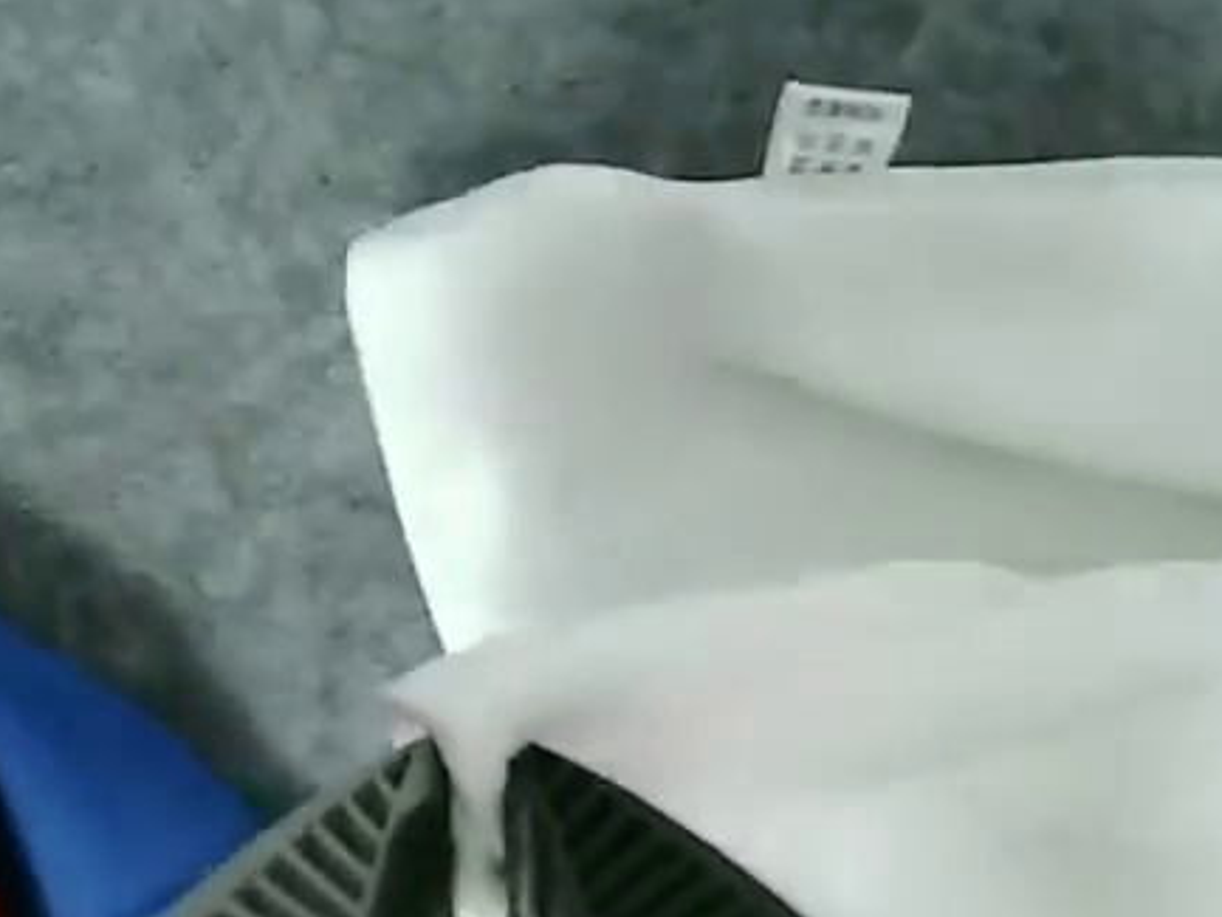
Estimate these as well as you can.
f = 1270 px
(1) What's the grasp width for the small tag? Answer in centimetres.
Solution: Something like 1.1 cm.
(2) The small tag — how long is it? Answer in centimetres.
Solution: Roughly 1.7 cm.
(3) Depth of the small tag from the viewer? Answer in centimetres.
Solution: Looks like 16.4 cm.
